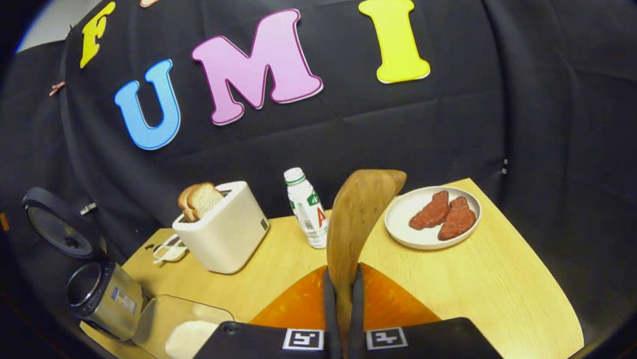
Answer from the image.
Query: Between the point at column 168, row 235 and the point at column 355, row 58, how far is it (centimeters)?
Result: roughly 96.1cm
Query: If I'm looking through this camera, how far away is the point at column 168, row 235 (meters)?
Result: roughly 0.786m
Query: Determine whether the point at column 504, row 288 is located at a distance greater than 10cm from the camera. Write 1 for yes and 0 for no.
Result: 1
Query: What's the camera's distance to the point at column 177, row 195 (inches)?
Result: roughly 31.6in
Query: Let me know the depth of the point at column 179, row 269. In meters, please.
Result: roughly 0.551m
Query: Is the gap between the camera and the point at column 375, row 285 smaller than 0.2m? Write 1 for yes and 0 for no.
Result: 1
